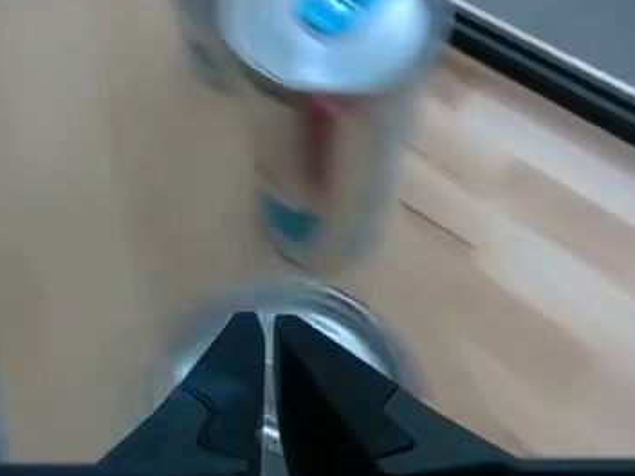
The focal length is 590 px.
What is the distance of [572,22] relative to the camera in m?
1.521

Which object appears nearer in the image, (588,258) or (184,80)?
(184,80)

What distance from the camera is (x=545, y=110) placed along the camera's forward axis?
1.492 feet

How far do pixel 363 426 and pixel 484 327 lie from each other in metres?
0.349

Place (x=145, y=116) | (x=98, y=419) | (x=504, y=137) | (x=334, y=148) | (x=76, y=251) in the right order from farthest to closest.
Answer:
(x=504, y=137)
(x=145, y=116)
(x=76, y=251)
(x=98, y=419)
(x=334, y=148)

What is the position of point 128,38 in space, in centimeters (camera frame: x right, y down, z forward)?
(-10.2, -10.8, 30.5)

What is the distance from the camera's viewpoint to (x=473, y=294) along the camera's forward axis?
406 mm

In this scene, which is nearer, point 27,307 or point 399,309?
point 27,307

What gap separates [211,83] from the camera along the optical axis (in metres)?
0.291

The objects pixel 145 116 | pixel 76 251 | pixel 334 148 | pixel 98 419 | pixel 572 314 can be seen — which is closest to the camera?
pixel 334 148

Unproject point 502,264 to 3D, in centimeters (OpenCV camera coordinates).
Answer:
(12.0, 1.7, 41.4)

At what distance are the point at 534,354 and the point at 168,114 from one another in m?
0.270

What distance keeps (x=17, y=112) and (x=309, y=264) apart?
0.579 ft

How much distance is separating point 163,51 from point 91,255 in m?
0.117

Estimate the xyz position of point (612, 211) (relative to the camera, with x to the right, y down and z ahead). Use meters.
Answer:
(0.194, -0.017, 0.427)

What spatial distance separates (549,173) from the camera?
0.437 meters

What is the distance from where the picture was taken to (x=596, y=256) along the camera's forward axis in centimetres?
41.6

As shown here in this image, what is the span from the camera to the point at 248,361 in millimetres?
83

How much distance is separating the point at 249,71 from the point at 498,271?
1.022 feet

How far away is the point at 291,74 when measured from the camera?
5.32 inches

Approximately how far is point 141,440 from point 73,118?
26.5 centimetres

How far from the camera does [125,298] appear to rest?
9.98 inches

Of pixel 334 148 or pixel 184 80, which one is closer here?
pixel 334 148
